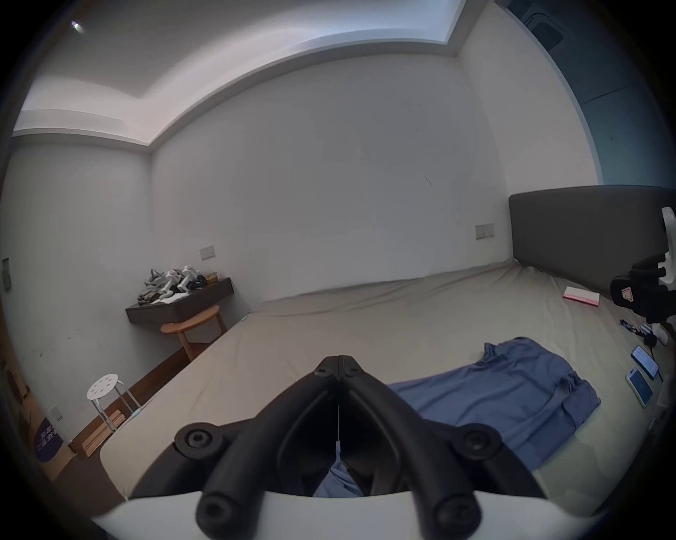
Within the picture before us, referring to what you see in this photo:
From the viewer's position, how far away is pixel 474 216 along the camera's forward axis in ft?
3.851

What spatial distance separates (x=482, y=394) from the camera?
0.340 meters

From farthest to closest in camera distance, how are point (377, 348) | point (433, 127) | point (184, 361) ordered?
point (184, 361) > point (433, 127) > point (377, 348)

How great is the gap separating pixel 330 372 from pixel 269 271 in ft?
4.754

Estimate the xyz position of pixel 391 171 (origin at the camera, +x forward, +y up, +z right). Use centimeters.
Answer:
(119.0, 65.6, 35.0)

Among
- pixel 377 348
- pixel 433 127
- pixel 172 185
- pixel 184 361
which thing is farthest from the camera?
pixel 184 361

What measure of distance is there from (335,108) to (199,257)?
1.645 meters

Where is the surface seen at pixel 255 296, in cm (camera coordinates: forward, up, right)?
(150.6, -20.5, -66.4)

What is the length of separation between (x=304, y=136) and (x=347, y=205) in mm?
597

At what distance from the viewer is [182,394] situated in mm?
489

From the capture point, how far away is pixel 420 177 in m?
1.173

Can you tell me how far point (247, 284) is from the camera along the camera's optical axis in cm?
149.3

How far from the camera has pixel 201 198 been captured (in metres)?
1.380

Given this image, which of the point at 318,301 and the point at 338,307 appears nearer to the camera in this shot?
the point at 338,307

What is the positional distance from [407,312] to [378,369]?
39.2 cm

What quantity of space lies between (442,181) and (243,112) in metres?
1.645

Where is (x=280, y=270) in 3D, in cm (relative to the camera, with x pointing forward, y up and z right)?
(142.9, 0.1, -42.3)

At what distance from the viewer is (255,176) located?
129.5cm

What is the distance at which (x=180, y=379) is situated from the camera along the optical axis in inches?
22.79

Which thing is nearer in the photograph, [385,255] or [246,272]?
[385,255]

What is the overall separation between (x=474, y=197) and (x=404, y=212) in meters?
0.550

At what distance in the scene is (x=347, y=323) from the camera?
0.894 meters

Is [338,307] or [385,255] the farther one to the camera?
[385,255]
